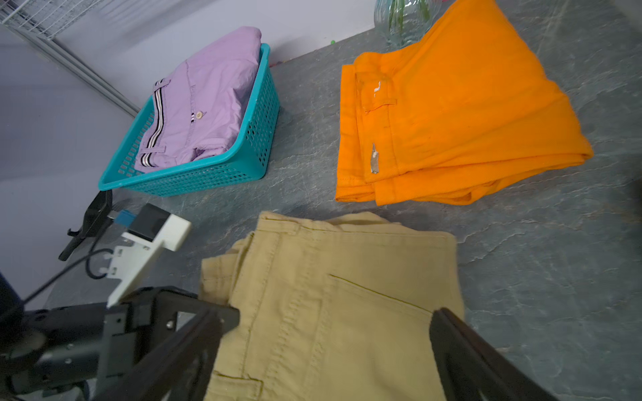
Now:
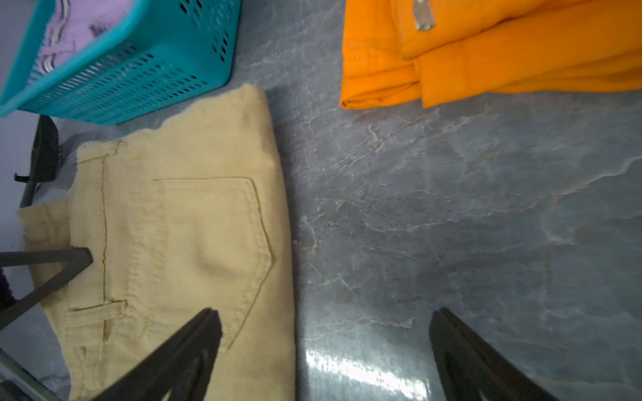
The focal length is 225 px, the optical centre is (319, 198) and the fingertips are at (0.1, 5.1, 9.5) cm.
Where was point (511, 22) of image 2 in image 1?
[410, 172]
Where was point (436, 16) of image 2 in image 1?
[379, 168]
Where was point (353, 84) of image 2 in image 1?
[342, 190]
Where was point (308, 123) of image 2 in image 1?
[315, 207]
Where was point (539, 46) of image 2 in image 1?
[423, 184]
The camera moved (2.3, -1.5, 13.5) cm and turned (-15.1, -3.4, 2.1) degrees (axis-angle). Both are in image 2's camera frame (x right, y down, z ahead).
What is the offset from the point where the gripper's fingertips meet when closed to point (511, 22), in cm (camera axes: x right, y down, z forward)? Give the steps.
In image 1: (410, 172)
Lens distortion: small, but non-square pixels can throw off triangulation
Depth by eye ≈ 12.8 cm
Right of the camera ≈ 11.0 cm
Down from the camera ≈ -9.3 cm
Offset = (right, down, depth) - fingertips = (11.0, -9.3, 12.8) - (0.1, 5.1, 9.5) = (10.9, -14.4, 3.3) cm
Would closing now pinch that exact spot? no
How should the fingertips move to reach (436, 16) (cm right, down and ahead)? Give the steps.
In image 1: (379, 168)
Lens distortion: small, but non-square pixels can throw off triangulation
Depth by eye ≈ 13.4 cm
Right of the camera ≈ 7.0 cm
Down from the camera ≈ -10.1 cm
Offset = (right, down, depth) - fingertips = (7.0, -10.1, 13.4) - (0.1, 5.1, 9.5) = (6.9, -15.2, 3.9) cm
Would closing now pinch that exact spot? no
